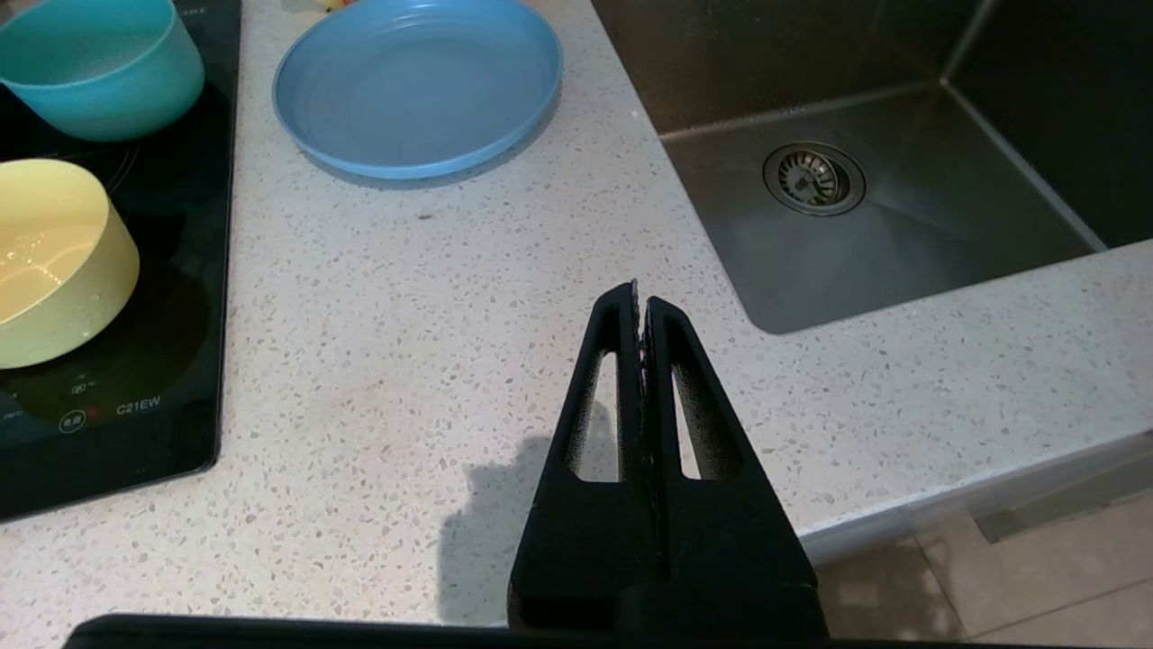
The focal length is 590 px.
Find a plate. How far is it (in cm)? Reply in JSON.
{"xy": [417, 86], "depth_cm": 43.4}
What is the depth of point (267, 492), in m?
0.285
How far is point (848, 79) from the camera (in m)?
0.723
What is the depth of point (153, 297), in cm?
34.1
